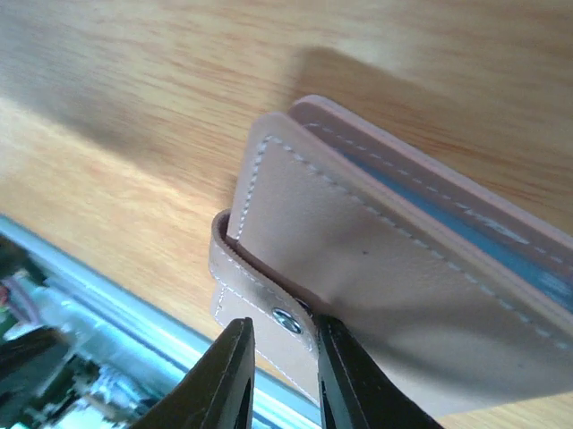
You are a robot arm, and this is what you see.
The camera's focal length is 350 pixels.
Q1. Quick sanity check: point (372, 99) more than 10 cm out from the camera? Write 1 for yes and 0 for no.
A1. 0

